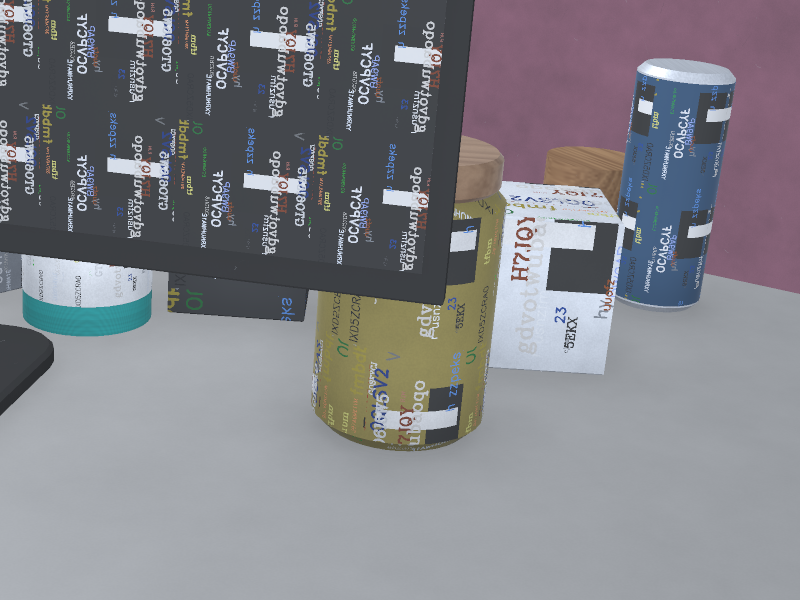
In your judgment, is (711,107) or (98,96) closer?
(98,96)

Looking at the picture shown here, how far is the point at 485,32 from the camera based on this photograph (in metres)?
1.224

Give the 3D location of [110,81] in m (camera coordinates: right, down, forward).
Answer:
(-0.105, -0.079, 0.482)

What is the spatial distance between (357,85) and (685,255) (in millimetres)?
314

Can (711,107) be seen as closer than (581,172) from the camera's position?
Yes

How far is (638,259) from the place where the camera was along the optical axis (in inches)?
28.82

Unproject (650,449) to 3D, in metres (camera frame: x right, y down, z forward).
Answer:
(0.108, 0.064, 0.571)

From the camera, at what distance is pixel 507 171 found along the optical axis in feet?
4.103

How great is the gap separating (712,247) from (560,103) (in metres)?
0.189

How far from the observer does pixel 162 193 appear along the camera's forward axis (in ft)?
1.618

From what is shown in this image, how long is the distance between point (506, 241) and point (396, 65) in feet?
0.564

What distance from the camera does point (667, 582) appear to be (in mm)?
468

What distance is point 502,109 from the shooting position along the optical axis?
1.236 metres

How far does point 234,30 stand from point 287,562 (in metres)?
0.188

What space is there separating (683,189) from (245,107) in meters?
0.315

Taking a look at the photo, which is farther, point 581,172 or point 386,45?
point 581,172

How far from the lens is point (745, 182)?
115.1 cm

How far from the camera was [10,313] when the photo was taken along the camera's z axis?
0.659m

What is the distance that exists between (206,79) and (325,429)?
0.537ft

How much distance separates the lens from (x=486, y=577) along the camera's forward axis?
46.1 centimetres

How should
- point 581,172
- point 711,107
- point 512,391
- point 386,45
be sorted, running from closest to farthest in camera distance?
point 386,45 < point 512,391 < point 711,107 < point 581,172

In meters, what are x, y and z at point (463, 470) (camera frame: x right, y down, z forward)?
(0.026, 0.069, 0.537)

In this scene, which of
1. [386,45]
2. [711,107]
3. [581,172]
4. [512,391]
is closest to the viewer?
[386,45]
